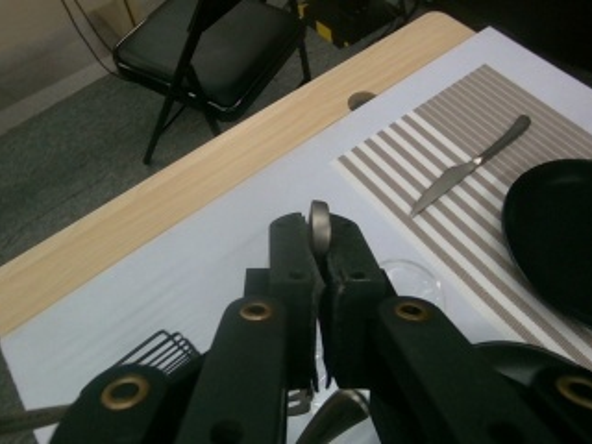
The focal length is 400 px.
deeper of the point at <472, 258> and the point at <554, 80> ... point at <554, 80>
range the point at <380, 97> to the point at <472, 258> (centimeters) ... 25.5
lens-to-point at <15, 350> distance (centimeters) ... 39.6
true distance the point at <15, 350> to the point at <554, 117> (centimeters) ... 71.1
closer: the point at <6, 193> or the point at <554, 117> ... point at <554, 117>
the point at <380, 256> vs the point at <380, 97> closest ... point at <380, 256>
